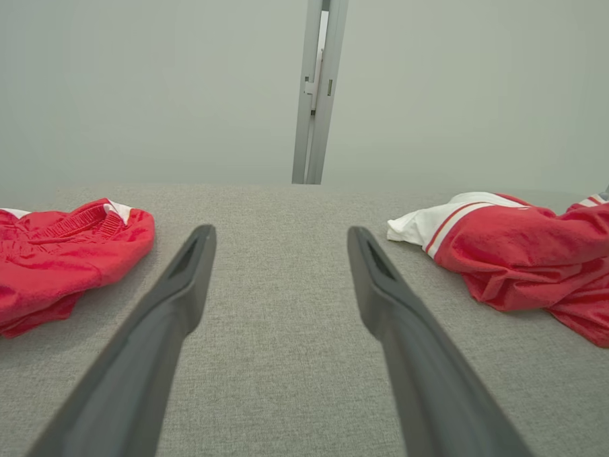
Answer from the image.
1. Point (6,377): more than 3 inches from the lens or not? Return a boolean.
true
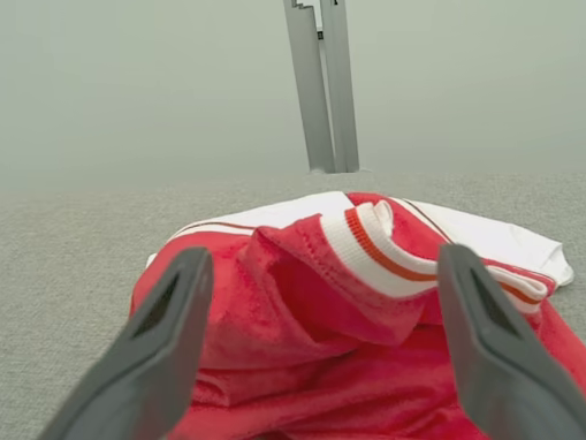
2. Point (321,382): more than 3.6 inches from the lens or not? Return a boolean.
true
